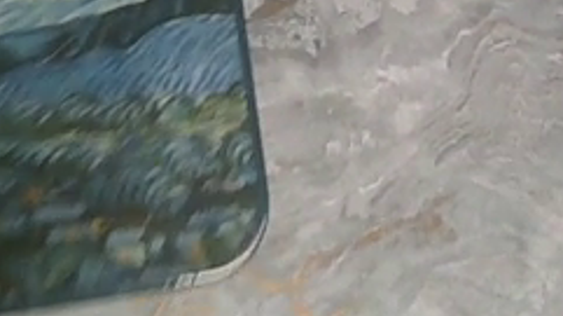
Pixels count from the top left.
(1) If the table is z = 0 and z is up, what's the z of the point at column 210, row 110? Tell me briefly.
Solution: It's 75 millimetres up.
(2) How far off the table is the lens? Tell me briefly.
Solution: It's 235 millimetres up.
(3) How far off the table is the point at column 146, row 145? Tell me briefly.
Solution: Its height is 75 millimetres.
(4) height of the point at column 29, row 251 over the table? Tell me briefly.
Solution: Its height is 75 millimetres.
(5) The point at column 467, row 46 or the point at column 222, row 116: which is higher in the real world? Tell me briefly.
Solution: The point at column 222, row 116 is higher.
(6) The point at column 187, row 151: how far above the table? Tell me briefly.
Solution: It's 75 millimetres up.
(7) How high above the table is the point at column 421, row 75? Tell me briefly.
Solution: It's 0 millimetres up.
